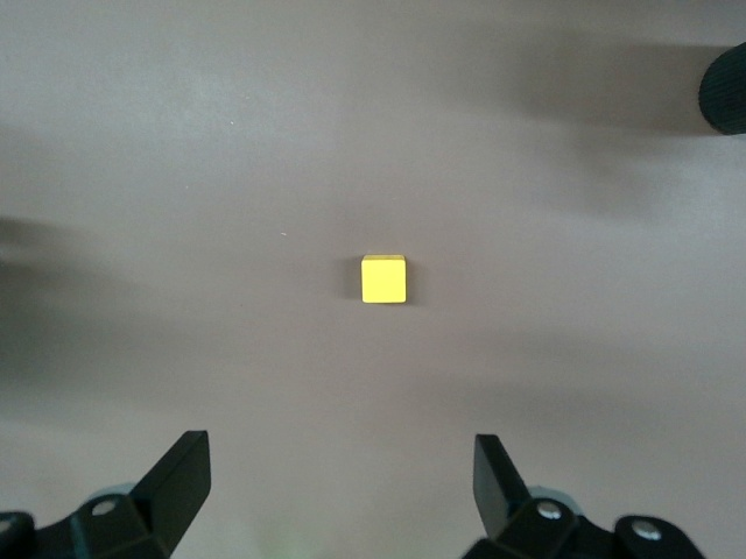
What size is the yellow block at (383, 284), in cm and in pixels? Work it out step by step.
Physical span ≈ 5.4 cm
Opposite edges: (383, 255), (383, 302)
Span in pixels = 302 - 255 = 47 px
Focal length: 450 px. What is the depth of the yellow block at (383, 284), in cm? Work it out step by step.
Depth = focal length · physical span / span in pixels = 450 · 5.4 / 47 = 51.7 cm
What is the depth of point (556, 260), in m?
0.56
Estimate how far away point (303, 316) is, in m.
0.58
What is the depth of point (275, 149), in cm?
54.3
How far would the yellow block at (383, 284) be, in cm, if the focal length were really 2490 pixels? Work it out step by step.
Depth = focal length · physical span / span in pixels = 2490 · 5.4 / 47 = 286.1 cm
